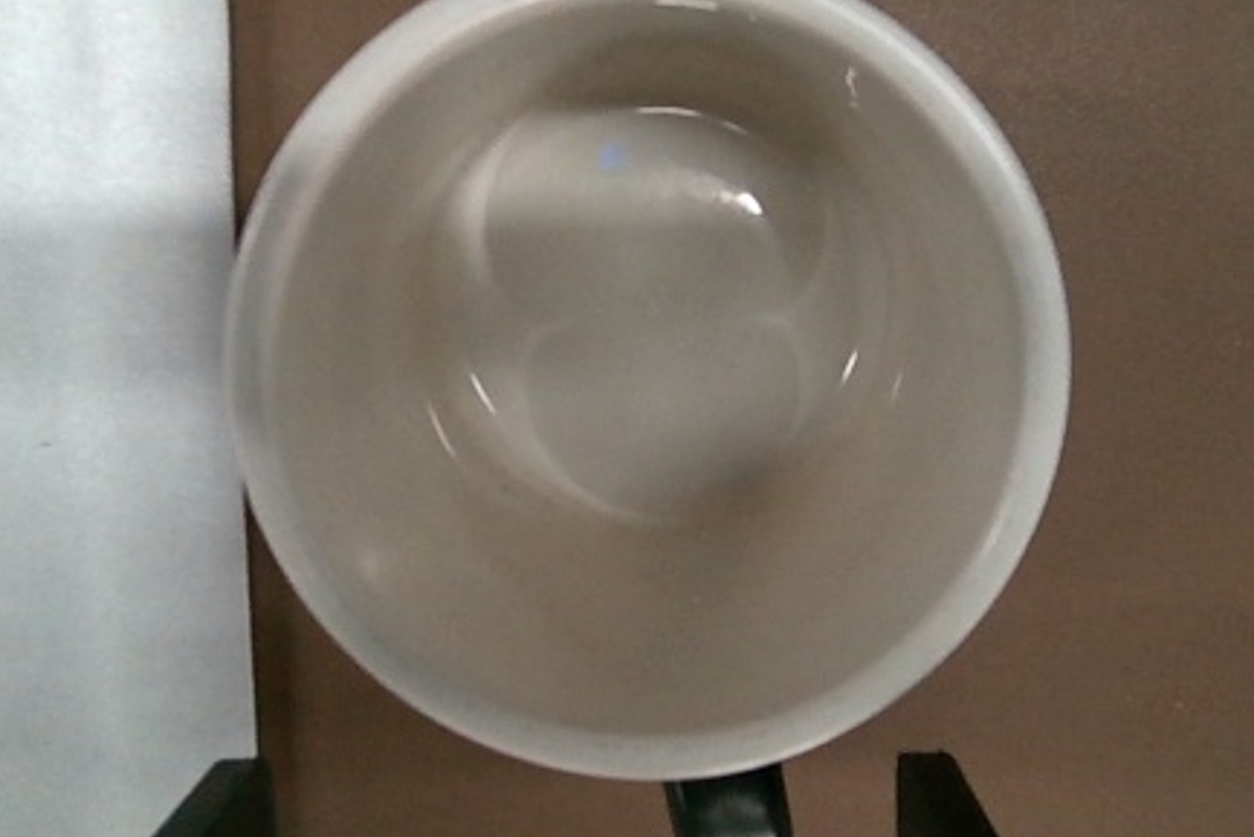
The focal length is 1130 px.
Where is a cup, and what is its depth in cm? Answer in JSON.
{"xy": [644, 366], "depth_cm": 20.9}
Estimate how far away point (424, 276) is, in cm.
20.0
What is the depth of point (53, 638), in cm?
22.4
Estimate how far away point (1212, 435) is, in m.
0.210
